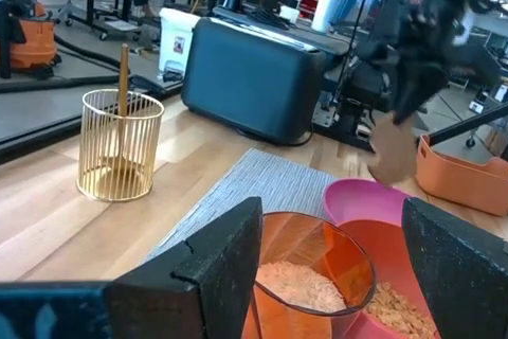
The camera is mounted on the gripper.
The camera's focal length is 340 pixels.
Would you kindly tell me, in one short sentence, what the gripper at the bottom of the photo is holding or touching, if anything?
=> The gripper seems to be holding a clear orange cup with pale, grainy contents.
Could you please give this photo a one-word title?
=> Workshop
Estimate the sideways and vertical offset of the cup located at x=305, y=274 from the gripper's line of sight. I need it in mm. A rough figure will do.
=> 9mm to the left / 114mm down
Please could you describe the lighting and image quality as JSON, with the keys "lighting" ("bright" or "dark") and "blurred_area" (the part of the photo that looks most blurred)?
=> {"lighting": "bright", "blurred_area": "upper right"}
